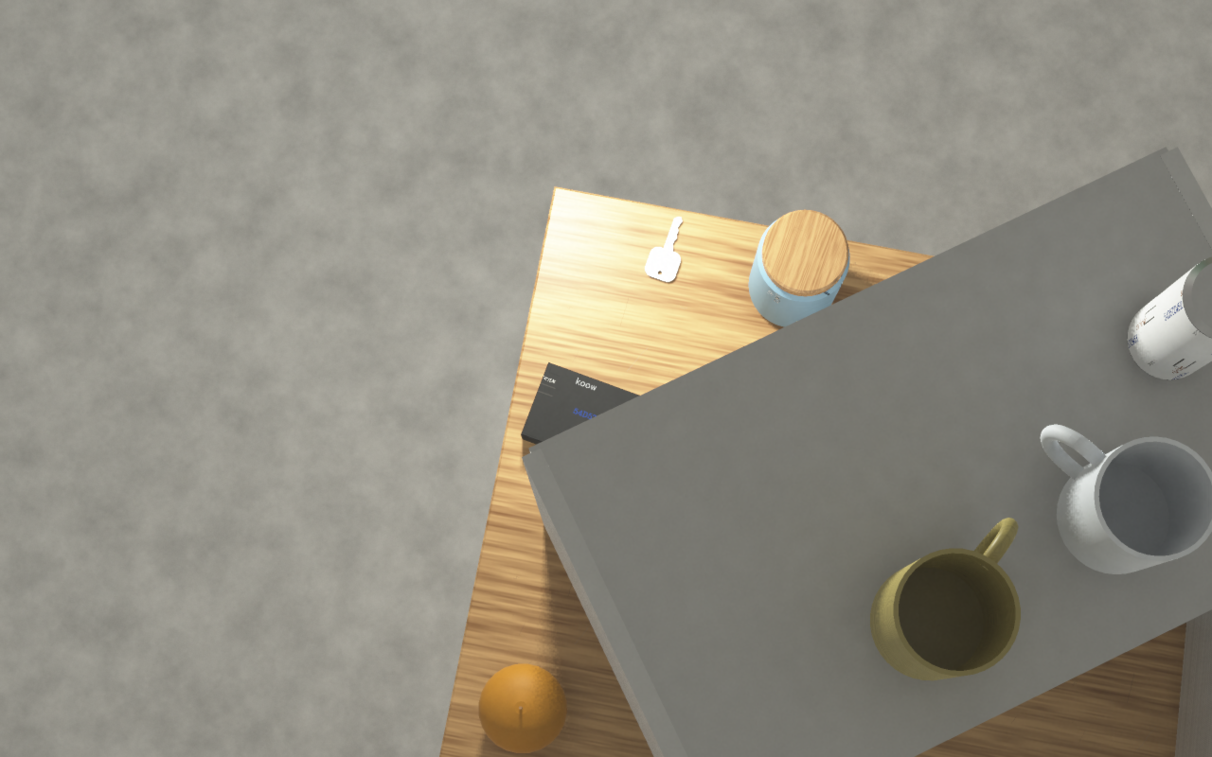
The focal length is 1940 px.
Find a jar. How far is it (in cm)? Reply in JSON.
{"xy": [798, 267], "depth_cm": 157.9}
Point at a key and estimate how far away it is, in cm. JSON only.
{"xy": [665, 256], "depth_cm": 171.1}
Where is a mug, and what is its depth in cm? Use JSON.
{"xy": [949, 610], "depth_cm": 124.1}
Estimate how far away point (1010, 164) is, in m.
2.60
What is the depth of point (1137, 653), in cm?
165.0
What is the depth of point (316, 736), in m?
2.46
